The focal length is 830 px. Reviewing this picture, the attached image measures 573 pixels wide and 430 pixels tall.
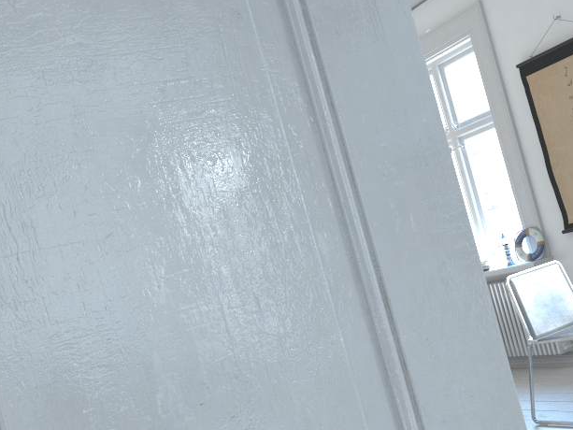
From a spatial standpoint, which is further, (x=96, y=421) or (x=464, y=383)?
(x=464, y=383)

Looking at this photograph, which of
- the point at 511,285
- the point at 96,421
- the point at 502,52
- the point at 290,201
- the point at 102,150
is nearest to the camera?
the point at 96,421

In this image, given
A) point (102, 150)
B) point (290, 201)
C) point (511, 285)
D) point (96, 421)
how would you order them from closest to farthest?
point (96, 421)
point (102, 150)
point (290, 201)
point (511, 285)

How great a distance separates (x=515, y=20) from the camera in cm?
543

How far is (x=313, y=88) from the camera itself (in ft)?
2.58

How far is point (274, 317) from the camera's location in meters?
0.72

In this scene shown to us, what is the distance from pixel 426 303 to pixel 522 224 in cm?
511

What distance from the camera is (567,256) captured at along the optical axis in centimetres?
542

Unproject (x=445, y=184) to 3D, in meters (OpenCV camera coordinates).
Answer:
(0.16, -0.03, 0.84)

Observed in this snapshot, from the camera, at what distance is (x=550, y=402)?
15.4ft

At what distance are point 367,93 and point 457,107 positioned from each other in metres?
5.59

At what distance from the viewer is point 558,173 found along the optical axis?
5302 millimetres

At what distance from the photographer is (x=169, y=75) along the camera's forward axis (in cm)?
72

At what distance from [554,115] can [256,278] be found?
4.88 m

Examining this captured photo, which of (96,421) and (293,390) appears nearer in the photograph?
(96,421)

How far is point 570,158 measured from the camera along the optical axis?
17.1 feet

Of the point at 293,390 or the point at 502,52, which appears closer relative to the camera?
the point at 293,390

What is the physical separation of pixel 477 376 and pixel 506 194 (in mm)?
5351

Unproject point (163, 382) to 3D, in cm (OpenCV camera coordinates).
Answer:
(-10, 14, 66)

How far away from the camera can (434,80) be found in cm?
636

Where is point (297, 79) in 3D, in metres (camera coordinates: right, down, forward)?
(0.01, -0.13, 0.79)

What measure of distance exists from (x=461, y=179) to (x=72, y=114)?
583 centimetres

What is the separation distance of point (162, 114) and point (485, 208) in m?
5.70
